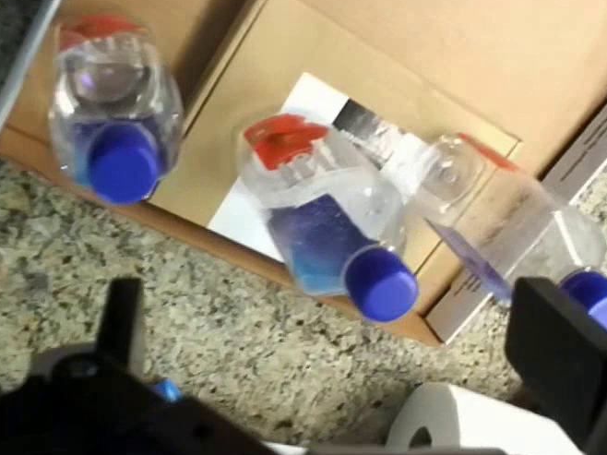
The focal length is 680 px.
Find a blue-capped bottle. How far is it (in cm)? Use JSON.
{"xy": [115, 113], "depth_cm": 30.8}
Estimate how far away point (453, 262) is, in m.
0.580
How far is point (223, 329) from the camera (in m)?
0.577
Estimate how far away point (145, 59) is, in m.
0.345
